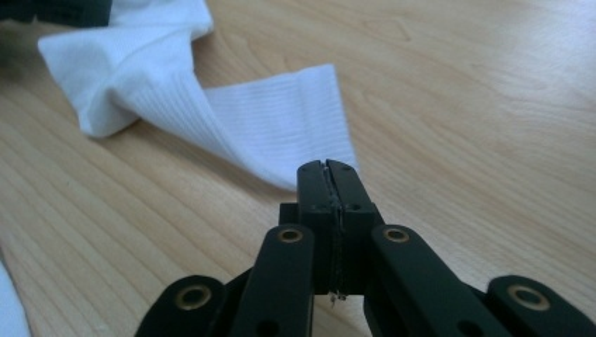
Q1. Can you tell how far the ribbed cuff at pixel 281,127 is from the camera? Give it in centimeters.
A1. Depth: 15.2 cm.

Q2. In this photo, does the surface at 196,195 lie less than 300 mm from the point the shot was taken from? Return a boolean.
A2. True

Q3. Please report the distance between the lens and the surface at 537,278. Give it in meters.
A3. About 0.117 m.

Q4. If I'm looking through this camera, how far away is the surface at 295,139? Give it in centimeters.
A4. The depth is 14.5 cm.

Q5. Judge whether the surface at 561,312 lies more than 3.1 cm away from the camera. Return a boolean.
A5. True

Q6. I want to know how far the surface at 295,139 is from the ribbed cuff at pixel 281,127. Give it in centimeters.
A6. About 1.2 cm apart.

